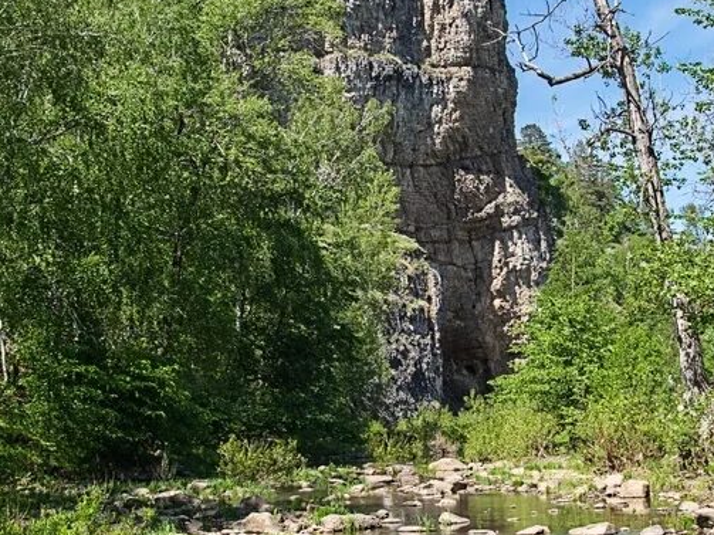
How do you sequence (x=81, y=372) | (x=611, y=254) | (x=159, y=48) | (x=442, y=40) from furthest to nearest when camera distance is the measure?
(x=442, y=40)
(x=611, y=254)
(x=159, y=48)
(x=81, y=372)

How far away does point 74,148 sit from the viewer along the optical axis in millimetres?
29211

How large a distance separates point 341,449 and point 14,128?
16.2 metres

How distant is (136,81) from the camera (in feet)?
103

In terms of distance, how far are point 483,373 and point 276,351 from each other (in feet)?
125

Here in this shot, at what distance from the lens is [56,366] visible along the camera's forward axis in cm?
2588

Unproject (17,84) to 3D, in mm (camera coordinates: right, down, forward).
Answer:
(-8124, -4411, 28481)

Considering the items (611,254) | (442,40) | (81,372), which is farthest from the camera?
(442,40)

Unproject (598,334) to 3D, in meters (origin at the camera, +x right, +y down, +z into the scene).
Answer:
(7.44, 2.05, 35.41)

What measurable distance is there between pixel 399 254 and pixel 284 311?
642 inches

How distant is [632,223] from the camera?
26.0 meters

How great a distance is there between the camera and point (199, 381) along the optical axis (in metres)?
32.1

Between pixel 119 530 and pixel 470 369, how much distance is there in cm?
6153

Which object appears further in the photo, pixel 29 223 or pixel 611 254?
pixel 611 254

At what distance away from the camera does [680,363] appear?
85.7 feet

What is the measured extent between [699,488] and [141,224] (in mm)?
16046

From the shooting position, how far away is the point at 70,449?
26.1 metres

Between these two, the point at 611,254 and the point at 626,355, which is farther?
the point at 611,254

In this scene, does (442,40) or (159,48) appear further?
(442,40)

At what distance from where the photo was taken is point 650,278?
20247mm

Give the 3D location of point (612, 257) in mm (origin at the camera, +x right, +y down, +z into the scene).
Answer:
(9696, -376, 43502)

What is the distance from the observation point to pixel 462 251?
7129 centimetres

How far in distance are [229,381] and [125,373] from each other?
774cm
